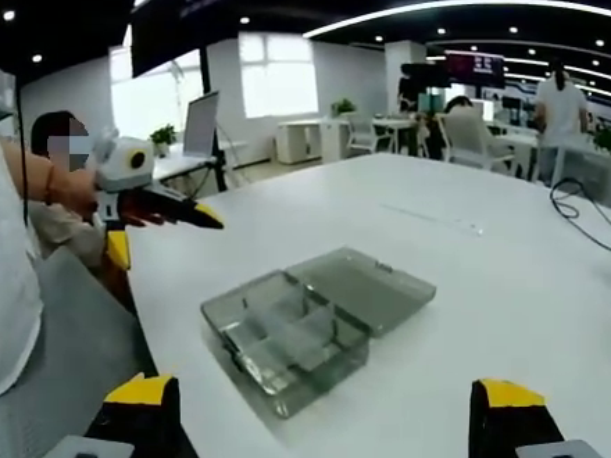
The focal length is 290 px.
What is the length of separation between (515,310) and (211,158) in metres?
0.932

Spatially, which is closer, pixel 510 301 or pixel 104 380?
pixel 104 380

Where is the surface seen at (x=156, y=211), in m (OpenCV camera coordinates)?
(-0.205, -0.027, 0.368)

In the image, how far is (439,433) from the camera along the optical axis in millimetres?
180

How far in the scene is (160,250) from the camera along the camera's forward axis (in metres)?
0.577

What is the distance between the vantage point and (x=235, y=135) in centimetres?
485.6

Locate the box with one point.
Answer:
(285,331)

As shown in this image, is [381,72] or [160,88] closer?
[160,88]

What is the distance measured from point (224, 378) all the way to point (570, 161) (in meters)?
1.654

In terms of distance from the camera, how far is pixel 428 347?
275 mm

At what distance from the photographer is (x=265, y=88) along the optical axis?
490.4 cm

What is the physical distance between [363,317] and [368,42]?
6.732m

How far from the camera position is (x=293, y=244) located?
0.533 m

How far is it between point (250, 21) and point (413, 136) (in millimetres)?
3565

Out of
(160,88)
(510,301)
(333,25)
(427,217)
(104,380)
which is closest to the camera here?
(104,380)

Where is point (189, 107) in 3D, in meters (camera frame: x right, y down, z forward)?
(-0.489, -0.514, 1.095)

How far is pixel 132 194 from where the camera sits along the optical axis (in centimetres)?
32.7

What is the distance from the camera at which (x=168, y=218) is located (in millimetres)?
380
